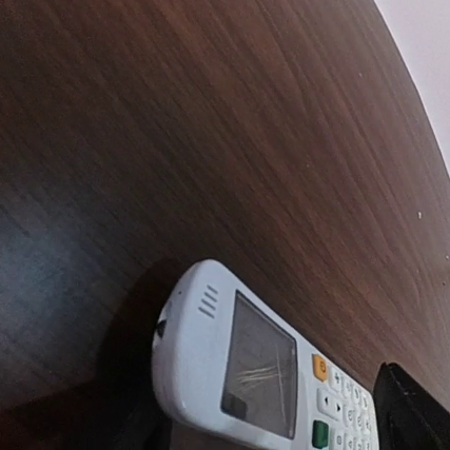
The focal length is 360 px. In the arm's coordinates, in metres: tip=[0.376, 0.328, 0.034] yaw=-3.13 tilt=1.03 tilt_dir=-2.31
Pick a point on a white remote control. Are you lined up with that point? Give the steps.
White remote control: pixel (237, 375)
Where the gripper would land, going straight down: (273, 386)
Error right in the picture ≈ -0.016 m
Error up in the picture ≈ 0.007 m
Picture right, in the arm's axes = (cos(yaw), sin(yaw)) = (cos(-3.13), sin(-3.13)) = (-1.000, -0.012)
Picture up, in the arm's axes = (-sin(yaw), cos(yaw)) = (0.012, -1.000)
Move = error right * picture right + error up * picture up = -0.016 * (-1.000, -0.012) + 0.007 * (0.012, -1.000) = (0.016, -0.007) m
Target = tip + move = (0.376, 0.328) + (0.016, -0.007) = (0.392, 0.321) m
Length of the move = sqrt(0.016^2 + (-0.007)^2) = 0.017 m
Lined up (within 0.02 m)? 0.017 < 0.02, so yes
